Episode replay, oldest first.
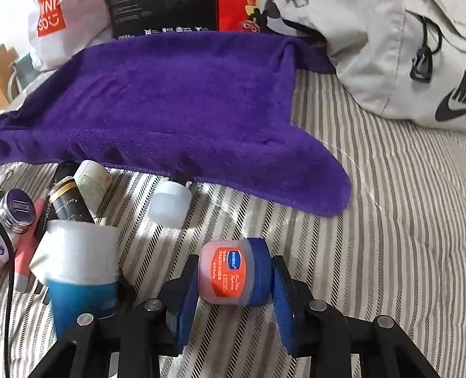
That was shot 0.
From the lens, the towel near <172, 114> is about nineteen centimetres away.
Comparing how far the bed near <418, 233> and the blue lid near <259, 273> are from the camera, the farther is the bed.
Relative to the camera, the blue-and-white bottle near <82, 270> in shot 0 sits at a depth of seven centimetres.
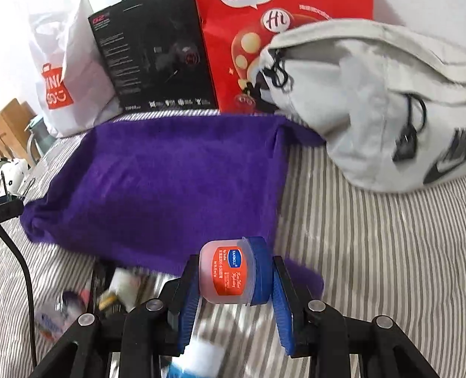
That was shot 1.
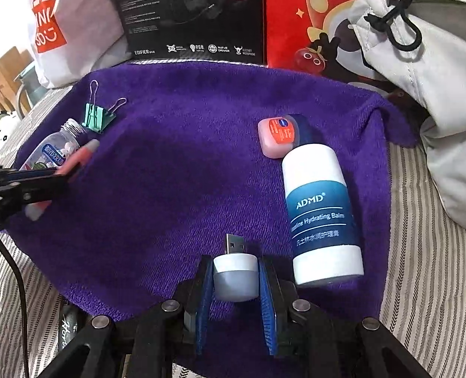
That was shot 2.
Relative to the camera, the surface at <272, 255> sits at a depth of thirteen centimetres.
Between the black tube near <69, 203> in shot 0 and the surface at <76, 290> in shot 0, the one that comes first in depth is the surface at <76, 290> in shot 0.
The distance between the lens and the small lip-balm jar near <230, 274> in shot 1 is ten centimetres.
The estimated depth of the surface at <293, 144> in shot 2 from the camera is fifteen centimetres.
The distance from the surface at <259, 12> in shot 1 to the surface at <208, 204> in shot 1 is twenty-four centimetres.
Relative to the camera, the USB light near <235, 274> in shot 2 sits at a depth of ten centimetres.
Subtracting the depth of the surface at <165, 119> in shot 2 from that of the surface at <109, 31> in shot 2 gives five centimetres.
